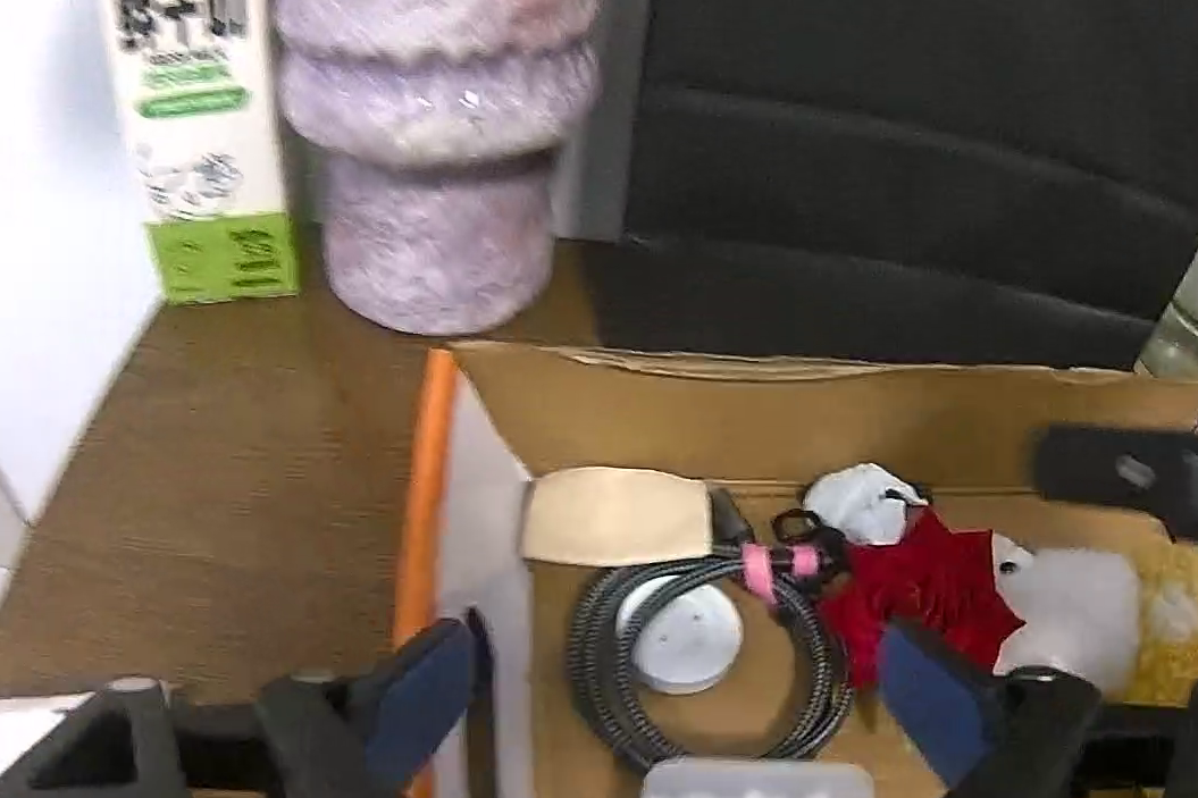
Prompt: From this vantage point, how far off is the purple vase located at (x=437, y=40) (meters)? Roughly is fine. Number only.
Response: 0.26

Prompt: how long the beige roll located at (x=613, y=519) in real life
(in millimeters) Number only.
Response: 64

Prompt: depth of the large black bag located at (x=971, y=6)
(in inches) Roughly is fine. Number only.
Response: 11

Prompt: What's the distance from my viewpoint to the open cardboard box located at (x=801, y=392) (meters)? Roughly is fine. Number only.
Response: 0.29

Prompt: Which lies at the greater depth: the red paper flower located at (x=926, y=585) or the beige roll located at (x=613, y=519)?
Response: beige roll

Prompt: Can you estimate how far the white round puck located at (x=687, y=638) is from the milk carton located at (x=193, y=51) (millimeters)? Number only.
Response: 295

